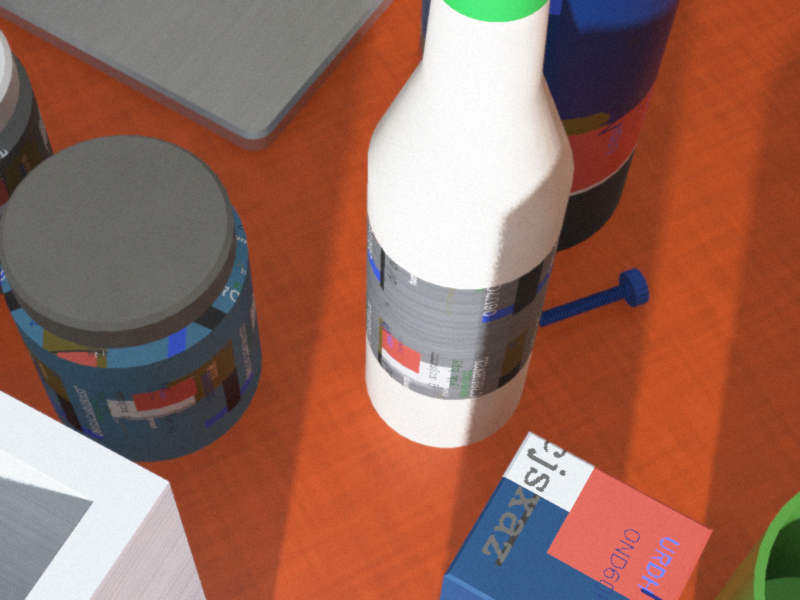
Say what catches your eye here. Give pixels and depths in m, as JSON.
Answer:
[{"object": "jar", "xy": [133, 295], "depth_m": 0.413}]

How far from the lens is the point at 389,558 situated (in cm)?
47.8

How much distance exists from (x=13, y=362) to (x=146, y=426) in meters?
0.081

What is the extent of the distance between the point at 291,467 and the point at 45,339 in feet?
0.363

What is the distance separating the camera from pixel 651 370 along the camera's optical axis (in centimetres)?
51.8

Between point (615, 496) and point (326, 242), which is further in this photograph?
point (326, 242)

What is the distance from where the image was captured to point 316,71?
0.571 meters

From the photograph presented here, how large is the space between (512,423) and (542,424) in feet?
0.037

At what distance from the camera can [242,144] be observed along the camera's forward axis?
560 mm

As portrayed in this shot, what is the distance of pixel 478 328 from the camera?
42.1cm

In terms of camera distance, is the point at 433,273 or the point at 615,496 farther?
the point at 433,273

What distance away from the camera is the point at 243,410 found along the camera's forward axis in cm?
49.6

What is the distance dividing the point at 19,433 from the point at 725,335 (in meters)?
0.333

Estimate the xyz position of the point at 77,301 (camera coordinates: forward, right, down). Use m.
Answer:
(0.411, -0.098, 0.000)

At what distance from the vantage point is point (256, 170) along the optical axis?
0.559 meters

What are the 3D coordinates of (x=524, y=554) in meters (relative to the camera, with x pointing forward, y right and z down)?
(0.287, 0.026, 0.054)

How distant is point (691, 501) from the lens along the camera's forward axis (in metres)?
0.491
